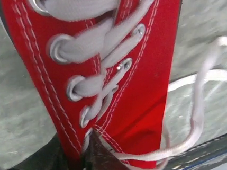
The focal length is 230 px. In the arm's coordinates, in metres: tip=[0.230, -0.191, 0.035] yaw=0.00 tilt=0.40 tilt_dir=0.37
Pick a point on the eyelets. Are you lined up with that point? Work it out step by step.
Eyelets: at (84, 116)
Where the gripper would land: (66, 99)
Error right in the image ≈ -0.008 m, after correcting for the viewing angle (in raw pixels, the point is right of the landing spot)
Error up in the image ≈ 0.046 m, after correcting for the viewing angle (in raw pixels, the point is below the landing spot)
Image right, in the arm's axes = (cos(yaw), sin(yaw)) = (cos(0.00), sin(0.00)) = (1.000, 0.000)
Image up, in the arm's axes = (-sin(yaw), cos(yaw)) = (0.000, 1.000)
Move = error right × image right + error up × image up = -0.008 × (1.000, 0.000) + 0.046 × (0.000, 1.000) = (-0.008, 0.046) m
New position = tip + move = (0.230, -0.191) + (-0.008, 0.046) = (0.222, -0.145) m
Distance to move = √((-0.008)² + 0.046²) = 0.047 m
Lined up (within 0.02 m)? 0.047 ≥ 0.02, so no
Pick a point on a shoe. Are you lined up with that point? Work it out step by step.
Shoe: at (103, 53)
Where the gripper would land: (66, 99)
Error right in the image ≈ 0.003 m
Error up in the image ≈ 0.068 m
Image right, in the arm's axes = (cos(yaw), sin(yaw)) = (cos(0.00), sin(0.00)) = (1.000, 0.000)
Image up, in the arm's axes = (-sin(yaw), cos(yaw)) = (0.000, 1.000)
Move = error right × image right + error up × image up = 0.003 × (1.000, 0.000) + 0.068 × (0.000, 1.000) = (0.003, 0.068) m
New position = tip + move = (0.230, -0.191) + (0.003, 0.068) = (0.233, -0.123) m
Distance to move = √(0.003² + 0.068²) = 0.068 m
Lined up (within 0.02 m)? 0.068 ≥ 0.02, so no
